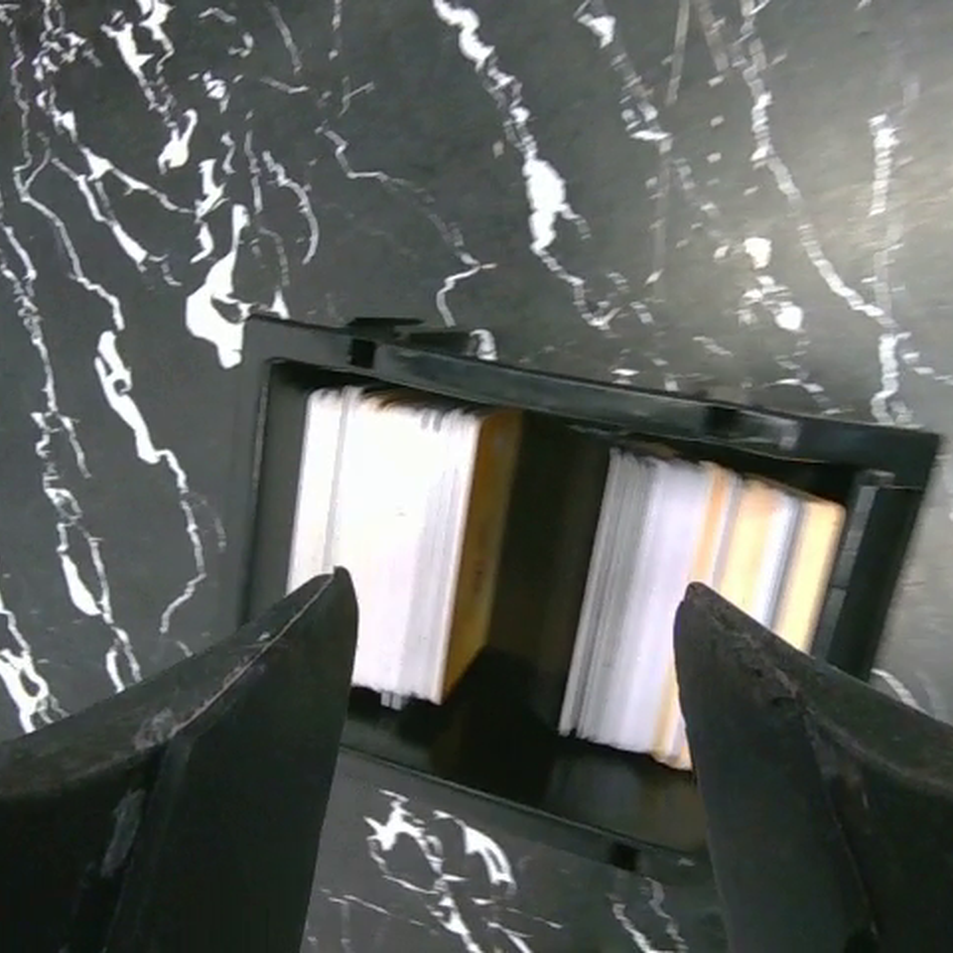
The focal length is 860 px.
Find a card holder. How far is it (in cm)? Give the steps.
Position in the image: (570, 793)
Edge pixels: (498, 822), (593, 382)
Apparent size = √((593 - 498)² + (822 - 382)²) = 450 px
Real size ≈ 12.3 cm
Distance = focal length × real size / apparent size = 860 × 12.3 / 450 = 23.5 cm
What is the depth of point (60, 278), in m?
0.327
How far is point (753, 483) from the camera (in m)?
0.227
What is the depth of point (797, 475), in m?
0.230
